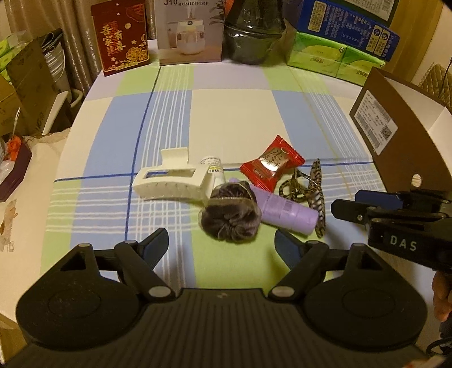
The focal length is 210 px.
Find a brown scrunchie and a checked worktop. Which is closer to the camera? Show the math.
Brown scrunchie: at (230, 213), depth ≈ 18.2 cm
Checked worktop: at (234, 112), depth ≈ 31.2 cm
Compare the depths: 18.2 < 31.2
Closer to the camera: brown scrunchie
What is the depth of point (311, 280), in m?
0.067
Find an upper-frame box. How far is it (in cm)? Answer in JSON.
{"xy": [189, 29], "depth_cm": 32.0}
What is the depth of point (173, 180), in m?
0.199
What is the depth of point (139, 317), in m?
0.048
